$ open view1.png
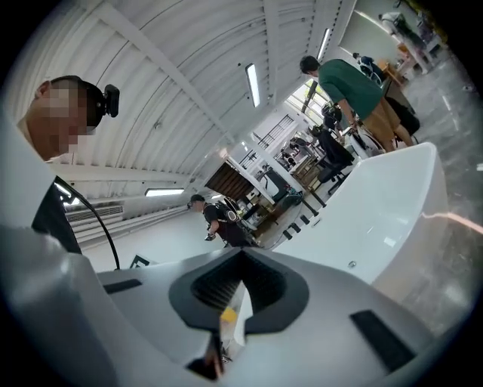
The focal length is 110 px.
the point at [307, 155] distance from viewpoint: 2.88 meters.
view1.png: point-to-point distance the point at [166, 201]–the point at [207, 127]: 2.47 meters.
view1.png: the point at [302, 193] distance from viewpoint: 3.07 meters.
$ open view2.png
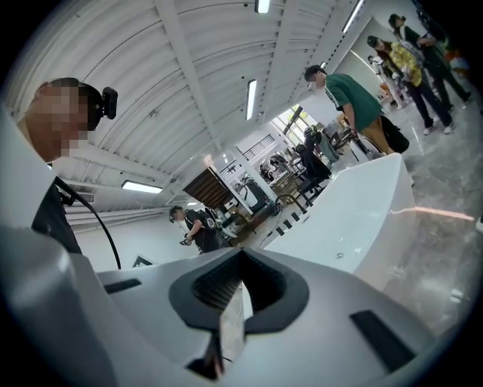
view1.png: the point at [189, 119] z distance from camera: 1.78 meters.
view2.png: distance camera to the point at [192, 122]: 2.00 meters.
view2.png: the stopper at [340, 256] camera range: 0.72 meters.
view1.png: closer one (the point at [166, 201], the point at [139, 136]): The point at [139, 136].
